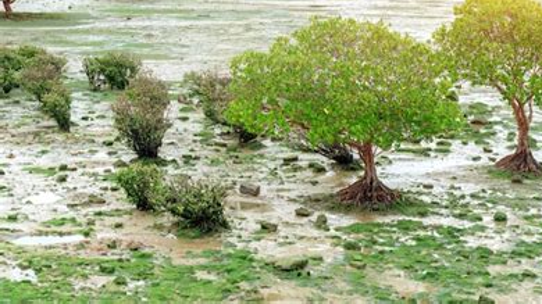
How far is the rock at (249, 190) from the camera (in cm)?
1698.4
